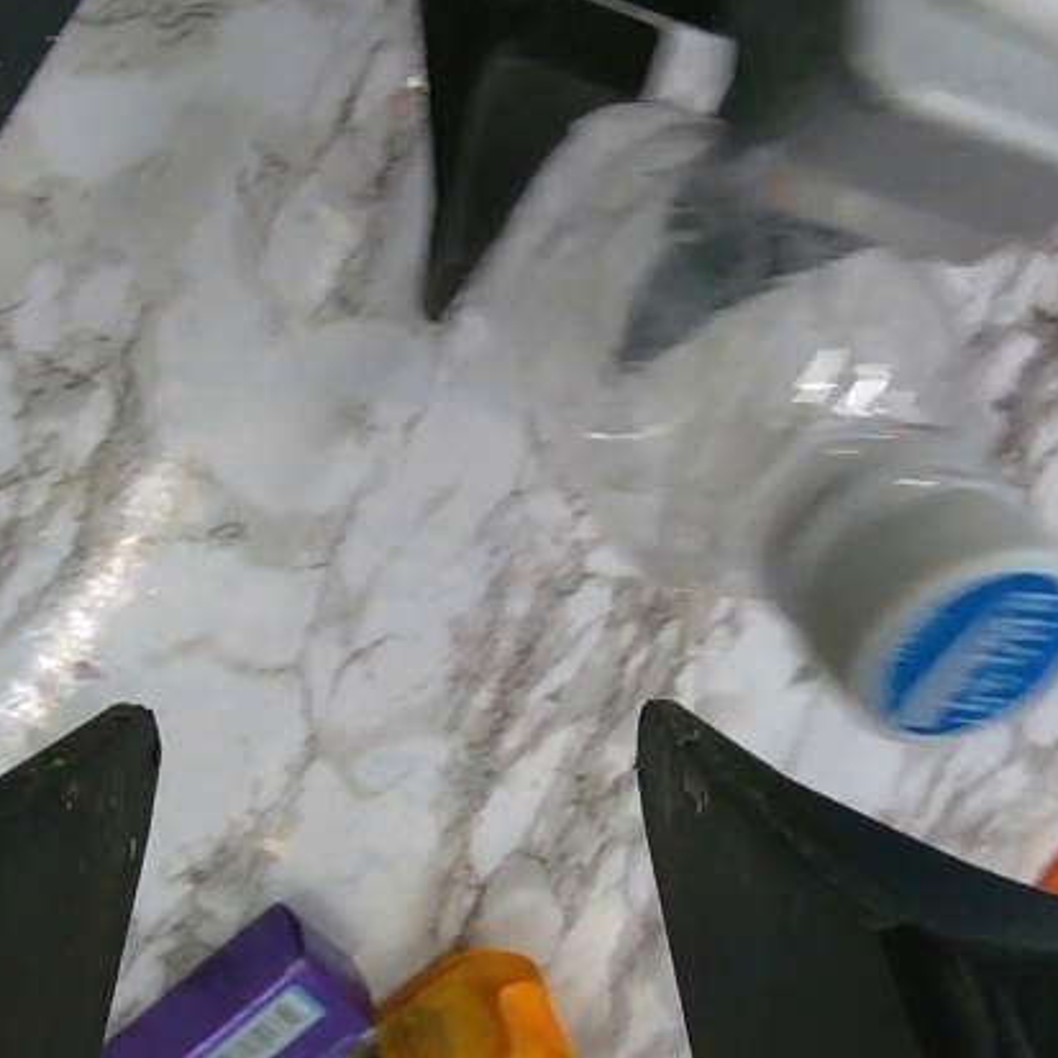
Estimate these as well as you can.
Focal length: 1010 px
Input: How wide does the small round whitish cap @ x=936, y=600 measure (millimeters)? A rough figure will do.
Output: 27 millimeters
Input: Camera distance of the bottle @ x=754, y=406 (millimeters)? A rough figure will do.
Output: 133 millimeters
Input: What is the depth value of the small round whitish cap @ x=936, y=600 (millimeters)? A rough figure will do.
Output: 103 millimeters
